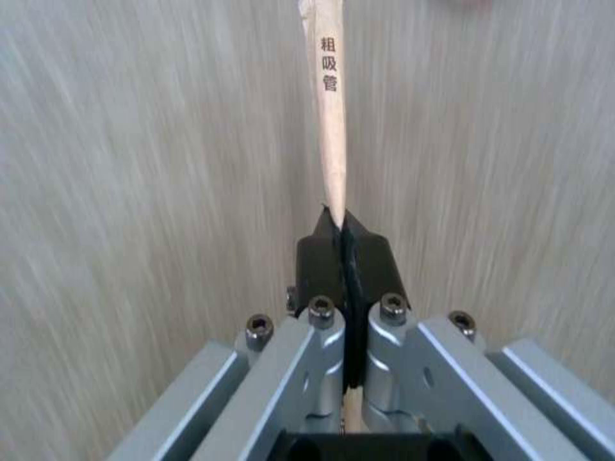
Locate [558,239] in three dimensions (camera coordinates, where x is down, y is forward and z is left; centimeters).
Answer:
(0.5, 20.5, -16.7)

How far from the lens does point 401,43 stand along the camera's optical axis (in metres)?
0.218

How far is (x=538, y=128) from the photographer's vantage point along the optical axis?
0.705ft

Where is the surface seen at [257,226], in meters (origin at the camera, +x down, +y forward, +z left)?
(-0.002, 0.195, 0.032)

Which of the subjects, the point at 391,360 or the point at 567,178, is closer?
the point at 391,360

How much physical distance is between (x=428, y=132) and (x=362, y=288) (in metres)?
0.143

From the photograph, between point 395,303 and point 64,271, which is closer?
point 395,303

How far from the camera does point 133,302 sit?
0.606ft

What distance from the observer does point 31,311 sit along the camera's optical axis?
177mm

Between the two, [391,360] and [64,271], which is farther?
[64,271]

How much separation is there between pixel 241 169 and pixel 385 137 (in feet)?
0.318

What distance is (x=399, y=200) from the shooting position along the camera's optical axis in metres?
0.205

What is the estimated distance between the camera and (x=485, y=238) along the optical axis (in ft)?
0.660

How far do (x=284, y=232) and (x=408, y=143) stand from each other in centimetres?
9.6

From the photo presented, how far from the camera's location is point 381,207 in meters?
0.205

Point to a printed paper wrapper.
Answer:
[332,115]

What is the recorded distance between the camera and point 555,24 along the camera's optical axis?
222 millimetres

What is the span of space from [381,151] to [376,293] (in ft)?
0.407
